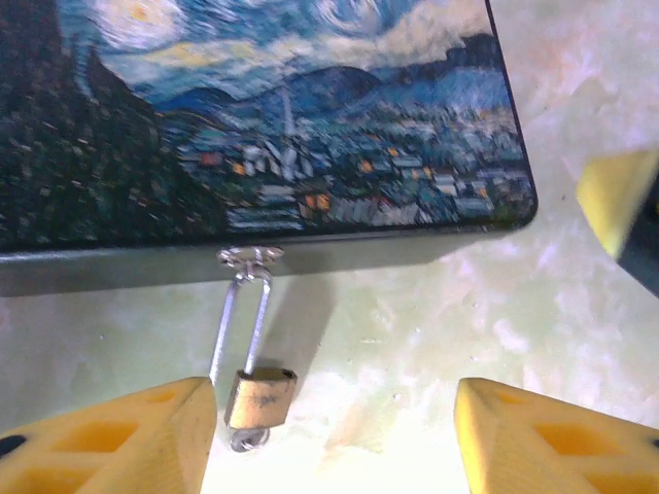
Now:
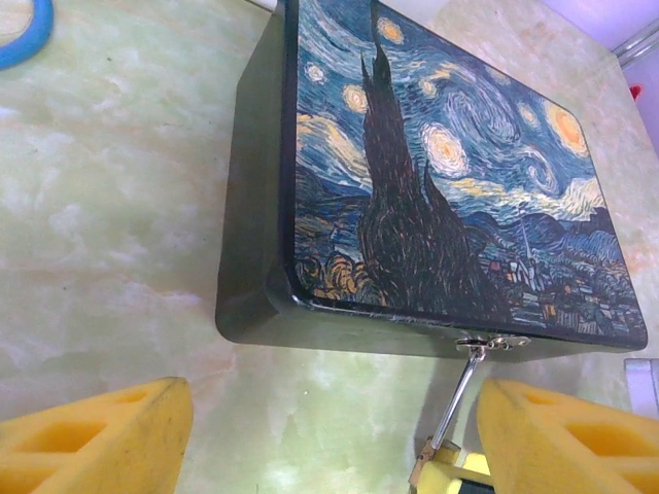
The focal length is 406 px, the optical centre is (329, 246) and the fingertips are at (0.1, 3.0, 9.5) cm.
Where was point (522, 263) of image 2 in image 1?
[272, 146]
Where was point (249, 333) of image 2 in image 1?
out of view
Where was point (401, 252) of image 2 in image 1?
[21, 171]
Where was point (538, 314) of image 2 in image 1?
[288, 212]
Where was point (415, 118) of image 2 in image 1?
out of view
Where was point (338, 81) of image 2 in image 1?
out of view
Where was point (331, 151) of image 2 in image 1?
out of view
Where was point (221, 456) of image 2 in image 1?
out of view
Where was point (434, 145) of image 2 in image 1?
[114, 10]
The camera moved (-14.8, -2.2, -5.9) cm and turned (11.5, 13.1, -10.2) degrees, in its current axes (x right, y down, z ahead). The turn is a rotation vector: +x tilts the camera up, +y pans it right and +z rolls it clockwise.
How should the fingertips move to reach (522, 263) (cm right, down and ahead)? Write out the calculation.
Same point in image 1: (272, 146)
Lens distortion: small
With the camera's turn undone = (272, 146) rotated by (-11.5, -13.1, 10.2) degrees = (188, 209)
Parallax in x = 188 - 522 = -334 px
Pixels from centre = 188 - 329 = -141 px
Depth = (focal length × move right - pixels from centre × move ahead) / parallax = (406 × (-14.8) - (-141) × (-5.9)) / (-334) = (-6008.8 - 831.9) / (-334) = -6840.7 / (-334) = 20.5 cm
Right of the camera = (x - centre x) × depth / focal length = (522 - 329) × 20.5 / 406 = 9.7 cm
Down from the camera = (y - centre y) × depth / focal length = (263 - 246) × 20.5 / 406 = 0.9 cm
Offset = (right, down, depth) - fingertips = (9.7, 0.9, 20.5) - (0.1, 3.0, 9.5) = (9.6, -2.1, 11.0) cm
If I closed now, would that point be between the fingertips? no
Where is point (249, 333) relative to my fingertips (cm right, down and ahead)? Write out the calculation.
Same point in image 1: out of view, so can't triangulate
Estimated depth ≈ 18.2 cm
Right of the camera = (x - centre x) × depth / focal length = (249 - 329) × 18.2 / 406 = -3.6 cm
Down from the camera = (y - centre y) × depth / focal length = (333 - 246) × 18.2 / 406 = 3.9 cm
Offset = (right, down, depth) - fingertips = (-3.6, 3.9, 18.2) - (0.1, 3.0, 9.5) = (-3.7, 0.9, 8.7) cm
If I closed now, would that point be between the fingertips? no
